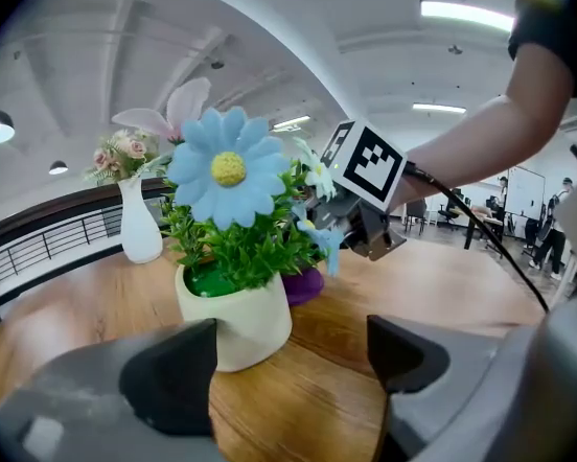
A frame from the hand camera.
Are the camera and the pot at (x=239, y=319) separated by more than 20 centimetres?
Nope
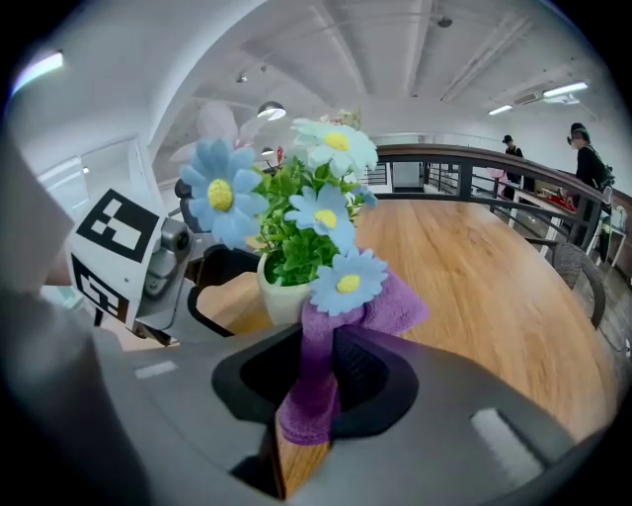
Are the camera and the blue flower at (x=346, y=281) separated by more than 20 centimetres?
Nope
